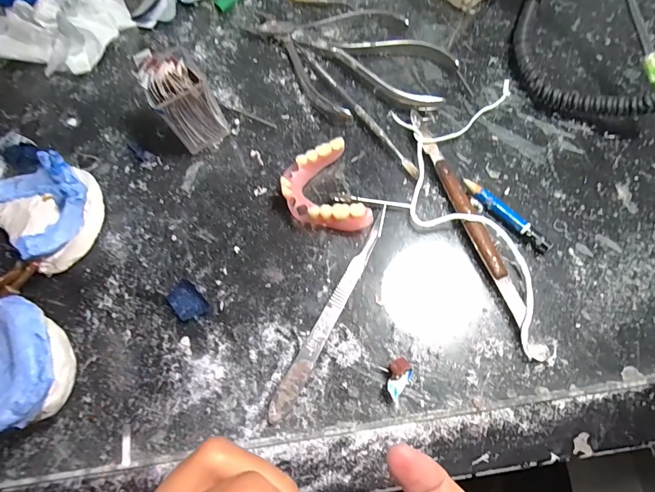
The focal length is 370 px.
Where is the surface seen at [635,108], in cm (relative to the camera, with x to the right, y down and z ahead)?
(21.9, -9.8, 25.7)

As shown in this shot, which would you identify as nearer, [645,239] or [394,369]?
[394,369]

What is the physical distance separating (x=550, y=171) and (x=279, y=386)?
222 mm

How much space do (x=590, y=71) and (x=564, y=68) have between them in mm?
19

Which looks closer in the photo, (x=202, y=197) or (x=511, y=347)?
(x=511, y=347)

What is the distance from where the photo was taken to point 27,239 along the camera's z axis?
0.217 m

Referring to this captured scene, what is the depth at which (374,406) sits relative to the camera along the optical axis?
201 mm

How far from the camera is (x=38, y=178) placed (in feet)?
0.768

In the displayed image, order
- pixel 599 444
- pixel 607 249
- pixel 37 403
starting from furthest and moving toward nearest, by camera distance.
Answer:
1. pixel 607 249
2. pixel 599 444
3. pixel 37 403

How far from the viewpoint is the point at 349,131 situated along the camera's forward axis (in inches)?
10.27

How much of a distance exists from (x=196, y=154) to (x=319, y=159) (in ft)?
0.287

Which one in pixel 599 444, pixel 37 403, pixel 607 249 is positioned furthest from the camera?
pixel 607 249

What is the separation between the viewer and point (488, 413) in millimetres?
201

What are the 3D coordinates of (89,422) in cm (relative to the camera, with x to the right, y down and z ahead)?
(-13.3, 9.9, 20.6)

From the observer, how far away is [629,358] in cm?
20.5

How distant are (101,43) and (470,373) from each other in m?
0.336

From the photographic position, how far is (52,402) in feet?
0.596

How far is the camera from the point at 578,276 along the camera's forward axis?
220 millimetres

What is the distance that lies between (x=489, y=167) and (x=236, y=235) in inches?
6.91

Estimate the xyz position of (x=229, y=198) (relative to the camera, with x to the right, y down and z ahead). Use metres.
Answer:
(-0.065, -0.032, 0.246)

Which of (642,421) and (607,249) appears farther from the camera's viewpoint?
(607,249)

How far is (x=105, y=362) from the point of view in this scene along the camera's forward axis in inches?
8.46

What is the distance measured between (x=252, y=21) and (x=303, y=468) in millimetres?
316
